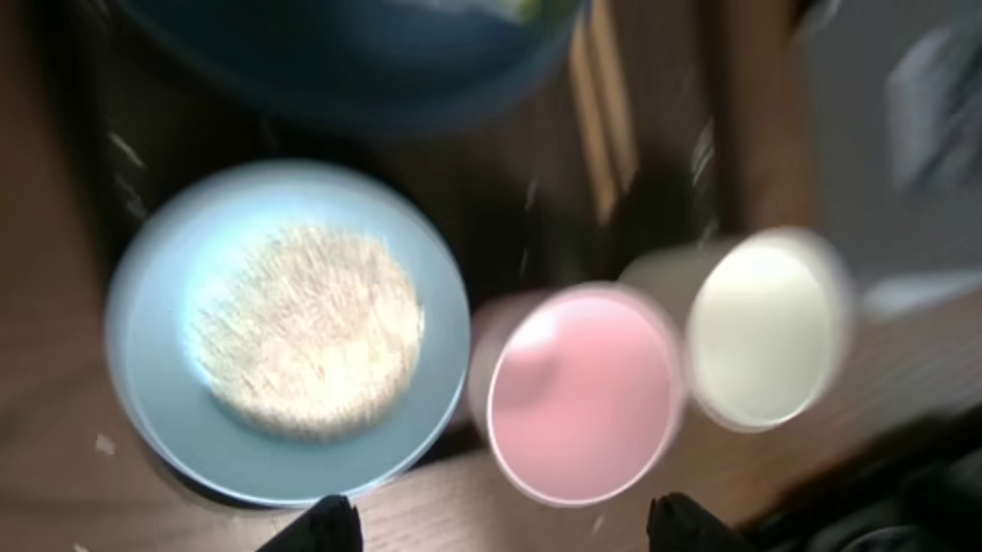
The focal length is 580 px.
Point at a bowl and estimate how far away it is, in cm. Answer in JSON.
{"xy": [265, 469], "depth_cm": 22.1}
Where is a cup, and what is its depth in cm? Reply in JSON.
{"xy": [592, 389], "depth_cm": 24.3}
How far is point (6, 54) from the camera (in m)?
0.20
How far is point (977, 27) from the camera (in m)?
0.24
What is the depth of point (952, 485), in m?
0.35
